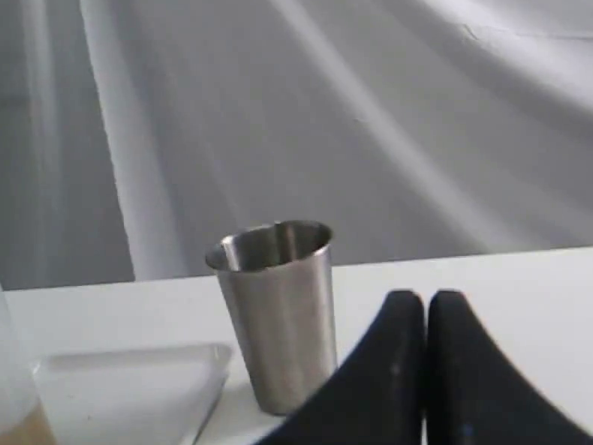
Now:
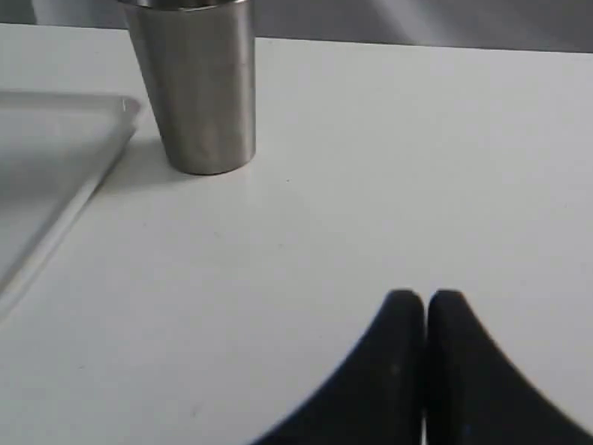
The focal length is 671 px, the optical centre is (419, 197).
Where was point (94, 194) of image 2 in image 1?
out of view
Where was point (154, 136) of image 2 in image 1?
[244, 380]
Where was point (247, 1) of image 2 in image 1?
[324, 251]
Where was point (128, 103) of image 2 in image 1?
[221, 350]
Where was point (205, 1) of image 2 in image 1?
[287, 253]
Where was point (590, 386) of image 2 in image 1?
out of view
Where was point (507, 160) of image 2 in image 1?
[588, 369]
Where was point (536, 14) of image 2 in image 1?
out of view
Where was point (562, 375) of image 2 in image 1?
out of view
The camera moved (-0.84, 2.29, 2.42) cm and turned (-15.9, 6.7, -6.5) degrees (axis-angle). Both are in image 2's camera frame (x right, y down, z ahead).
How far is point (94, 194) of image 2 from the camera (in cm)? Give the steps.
Same point in image 1: out of view, so can't triangulate
Depth ≈ 44.3 cm
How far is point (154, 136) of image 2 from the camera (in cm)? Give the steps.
Same point in image 1: (244, 380)
Lens distortion: small
Corrected for the turn = (244, 380) rotated by (15.9, -6.7, 6.5) degrees = (155, 168)
Disparity in y = 168 − 136 = 32 px
Pixels from centre = 168 − 197 = -29 px
Depth = (focal length × move down − pixels from centre × move ahead) / disparity = (671 × 2.29 − (-29) × 2.42) / 32 = (1536.59 − (-70.18)) / 32 = 1606.77 / 32 = 50.2 cm
